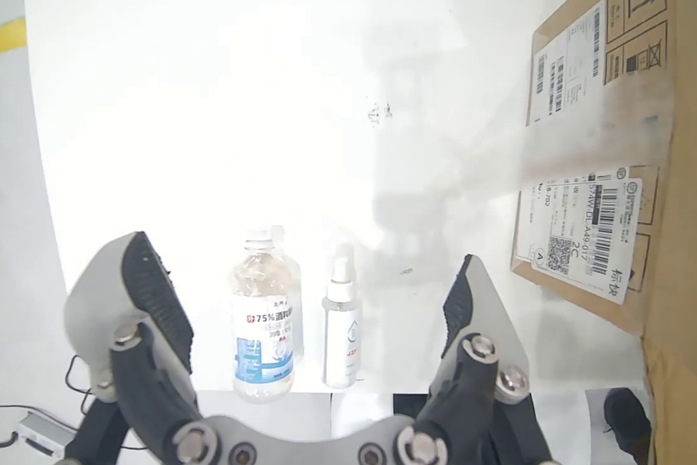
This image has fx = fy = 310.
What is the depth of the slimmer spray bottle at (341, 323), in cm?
33.1
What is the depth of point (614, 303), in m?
0.170
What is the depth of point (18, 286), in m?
1.110
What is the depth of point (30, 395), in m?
1.181
